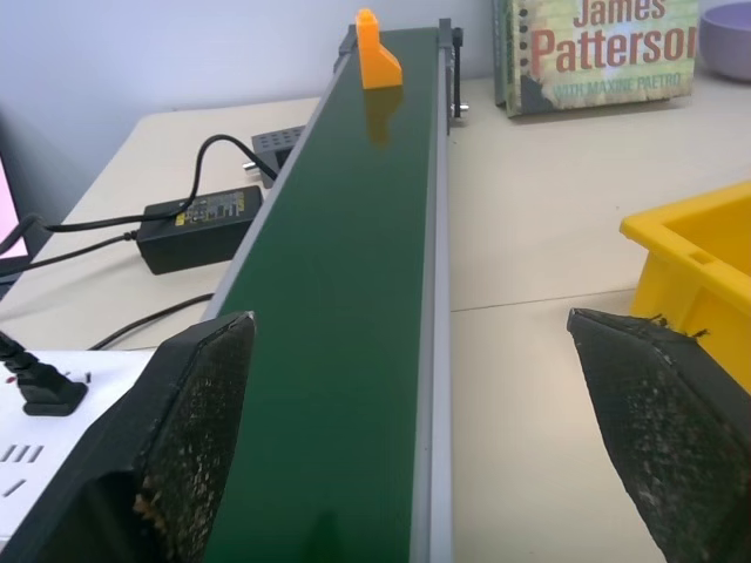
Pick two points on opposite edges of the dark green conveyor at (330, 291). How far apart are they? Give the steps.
Actual span: about 9.5 cm
Opposite edges: (217, 292), (447, 291)
Span in the image = sqrt((447 - 217)^2 + (292 - 291)^2) = 230 px
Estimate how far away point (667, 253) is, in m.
0.178
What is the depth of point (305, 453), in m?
0.132
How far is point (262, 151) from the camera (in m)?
0.402
